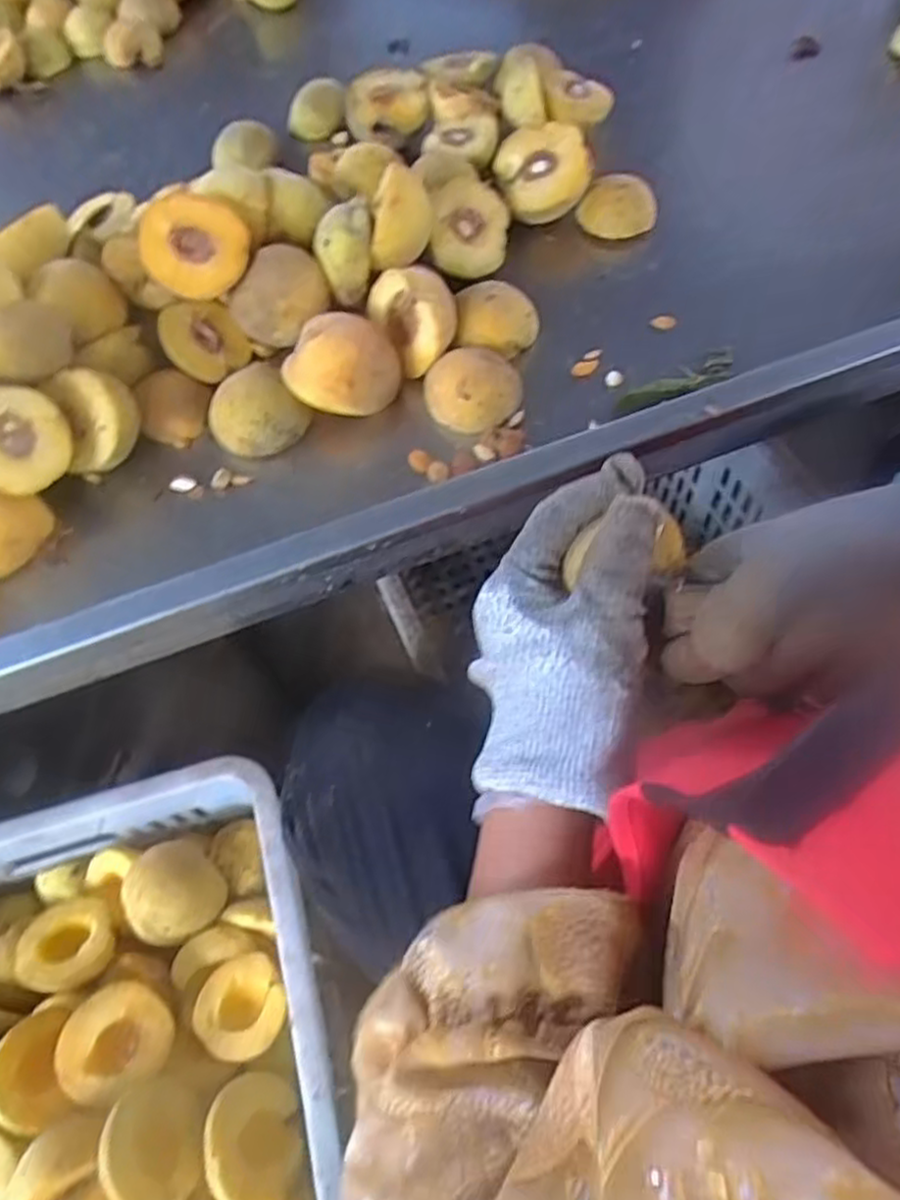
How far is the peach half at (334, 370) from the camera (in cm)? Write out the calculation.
Opposite edges: (280, 368), (401, 368)
Actual size: about 8.1 cm
Apparent size = 401 - 280 = 121 px
Focal length: about 730 px
Depth = focal length * actual size / apparent size = 730 * 8.1 / 121 = 48.9 cm
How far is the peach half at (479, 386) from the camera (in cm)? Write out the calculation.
Opposite edges: (423, 392), (522, 392)
Actual size: about 6.7 cm
Apparent size = 522 - 423 = 99 px
Depth = focal length * actual size / apparent size = 730 * 6.7 / 99 = 49.4 cm
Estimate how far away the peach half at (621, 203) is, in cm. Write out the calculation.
Opposite edges: (575, 211), (657, 210)
Actual size: about 6.6 cm
Apparent size = sqrt((657 - 575)^2 + (211 - 210)^2) = 82 px
Depth = focal length * actual size / apparent size = 730 * 6.6 / 82 = 58.8 cm
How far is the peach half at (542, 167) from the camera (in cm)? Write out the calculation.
Opposite edges: (546, 122), (546, 224)
Actual size: about 8.1 cm
Apparent size = 224 - 122 = 102 px
Depth = focal length * actual size / apparent size = 730 * 8.1 / 102 = 58.0 cm
